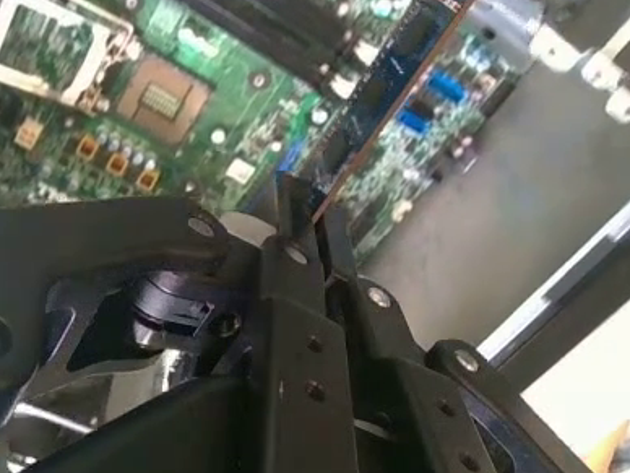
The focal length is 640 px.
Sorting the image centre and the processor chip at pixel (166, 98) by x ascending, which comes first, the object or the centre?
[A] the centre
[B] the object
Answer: B
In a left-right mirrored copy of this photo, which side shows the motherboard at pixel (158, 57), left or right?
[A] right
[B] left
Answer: A
